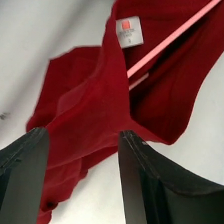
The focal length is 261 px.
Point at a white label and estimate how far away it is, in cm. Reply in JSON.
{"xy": [129, 32], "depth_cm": 22.0}
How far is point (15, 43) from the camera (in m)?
0.521
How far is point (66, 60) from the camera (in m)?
0.505
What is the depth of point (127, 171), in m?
0.119
